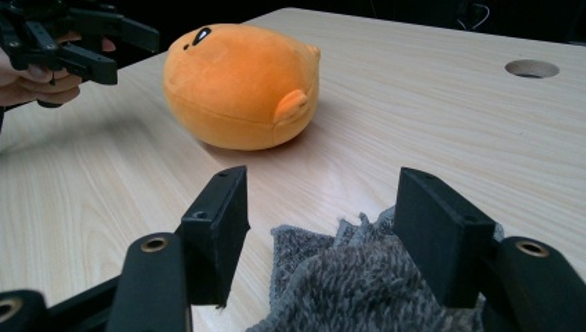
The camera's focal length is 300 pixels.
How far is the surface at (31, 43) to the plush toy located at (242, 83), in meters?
That's roughly 0.185 meters.

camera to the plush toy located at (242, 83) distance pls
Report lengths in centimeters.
Estimated at 23.2 centimeters.

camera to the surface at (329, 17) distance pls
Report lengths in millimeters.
It's about 609 millimeters away.

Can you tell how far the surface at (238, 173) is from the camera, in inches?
The depth is 3.8 inches.

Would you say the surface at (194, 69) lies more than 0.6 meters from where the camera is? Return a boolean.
false

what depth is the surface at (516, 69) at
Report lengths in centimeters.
33.9 centimeters or so.

